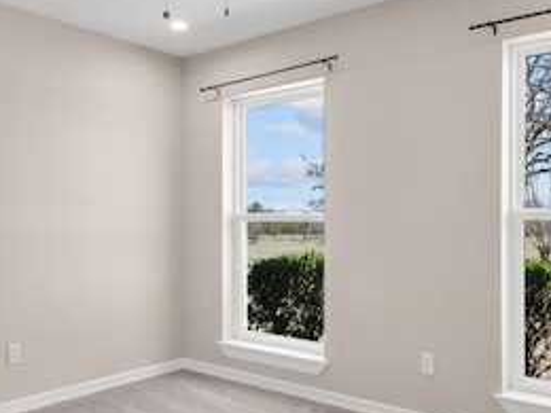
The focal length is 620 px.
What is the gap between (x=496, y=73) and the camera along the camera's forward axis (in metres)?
3.47

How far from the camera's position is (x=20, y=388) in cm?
383

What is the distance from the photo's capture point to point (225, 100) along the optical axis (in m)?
4.83

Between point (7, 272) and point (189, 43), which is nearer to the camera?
point (7, 272)

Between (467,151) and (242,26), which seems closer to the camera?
(467,151)

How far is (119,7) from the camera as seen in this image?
3907 millimetres

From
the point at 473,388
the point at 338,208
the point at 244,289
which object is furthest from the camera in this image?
the point at 244,289

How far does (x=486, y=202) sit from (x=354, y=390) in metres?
1.47

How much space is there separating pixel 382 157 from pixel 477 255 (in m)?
0.84

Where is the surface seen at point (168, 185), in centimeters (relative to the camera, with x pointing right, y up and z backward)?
(-87, 16, -493)

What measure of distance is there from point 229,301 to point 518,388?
2189mm

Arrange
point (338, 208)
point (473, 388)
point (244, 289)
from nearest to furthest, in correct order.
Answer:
1. point (473, 388)
2. point (338, 208)
3. point (244, 289)

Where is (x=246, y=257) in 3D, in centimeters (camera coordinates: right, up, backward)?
(-23, -41, -487)

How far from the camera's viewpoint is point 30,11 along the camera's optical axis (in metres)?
3.96

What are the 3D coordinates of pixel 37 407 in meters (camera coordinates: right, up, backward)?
(-1.55, -1.31, -3.88)

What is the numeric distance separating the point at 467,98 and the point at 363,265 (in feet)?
3.90

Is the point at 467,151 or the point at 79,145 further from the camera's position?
the point at 79,145

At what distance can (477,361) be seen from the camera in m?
3.47

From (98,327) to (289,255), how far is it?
149cm

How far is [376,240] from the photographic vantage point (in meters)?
3.91

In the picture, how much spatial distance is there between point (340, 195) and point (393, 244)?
0.51 m

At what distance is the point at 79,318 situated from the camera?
13.8 ft

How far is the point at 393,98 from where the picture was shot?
3.86m
